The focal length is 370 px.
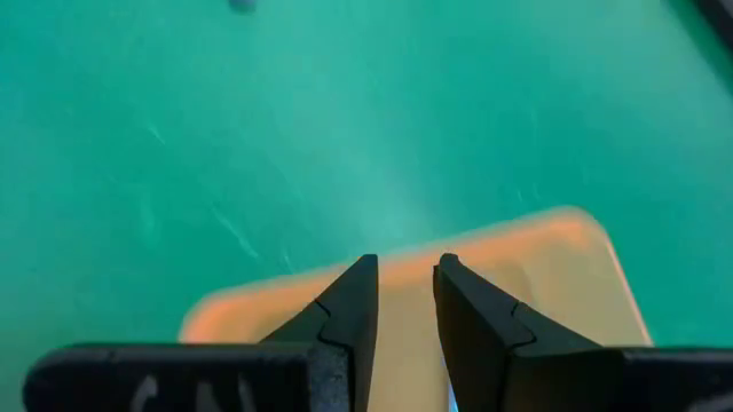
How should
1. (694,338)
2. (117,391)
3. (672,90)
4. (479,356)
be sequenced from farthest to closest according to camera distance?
(672,90)
(694,338)
(479,356)
(117,391)

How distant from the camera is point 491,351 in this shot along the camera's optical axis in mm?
65

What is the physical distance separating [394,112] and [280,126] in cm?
7.6

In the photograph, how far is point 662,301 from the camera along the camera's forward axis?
22.5 centimetres

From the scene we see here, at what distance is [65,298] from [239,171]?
0.12 meters

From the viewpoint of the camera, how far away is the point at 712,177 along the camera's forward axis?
253 mm

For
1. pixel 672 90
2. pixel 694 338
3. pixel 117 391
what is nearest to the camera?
pixel 117 391

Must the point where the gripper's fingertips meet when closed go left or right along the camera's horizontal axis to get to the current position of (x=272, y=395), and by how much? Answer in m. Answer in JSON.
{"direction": "left", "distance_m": 0.020}

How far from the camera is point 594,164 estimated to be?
0.821 ft

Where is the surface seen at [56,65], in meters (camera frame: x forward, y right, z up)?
(0.243, -0.207, 0.093)

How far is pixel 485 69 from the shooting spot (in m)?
0.27

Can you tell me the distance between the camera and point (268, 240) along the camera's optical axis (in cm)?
21.8

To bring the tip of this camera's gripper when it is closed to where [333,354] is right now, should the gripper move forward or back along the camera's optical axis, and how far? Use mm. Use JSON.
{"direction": "back", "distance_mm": 56}

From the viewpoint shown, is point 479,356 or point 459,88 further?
point 459,88

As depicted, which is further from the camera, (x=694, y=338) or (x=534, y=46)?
(x=534, y=46)

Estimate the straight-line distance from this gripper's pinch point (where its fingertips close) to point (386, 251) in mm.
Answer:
113

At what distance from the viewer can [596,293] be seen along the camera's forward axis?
0.732 feet

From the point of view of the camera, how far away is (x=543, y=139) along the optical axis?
253 mm

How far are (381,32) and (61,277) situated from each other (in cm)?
25.4

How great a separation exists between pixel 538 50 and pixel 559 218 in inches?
5.14

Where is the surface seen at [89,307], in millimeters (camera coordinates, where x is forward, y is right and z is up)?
(201, -153, -55)

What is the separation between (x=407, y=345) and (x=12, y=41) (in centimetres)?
32.1

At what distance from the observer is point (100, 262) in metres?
0.21

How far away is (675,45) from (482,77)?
0.16 metres

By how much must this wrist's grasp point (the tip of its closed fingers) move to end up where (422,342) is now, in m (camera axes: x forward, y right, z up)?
(0.099, 0.018, -0.058)

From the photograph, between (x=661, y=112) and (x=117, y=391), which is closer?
(x=117, y=391)

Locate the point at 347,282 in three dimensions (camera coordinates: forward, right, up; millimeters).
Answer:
(85, -5, -17)
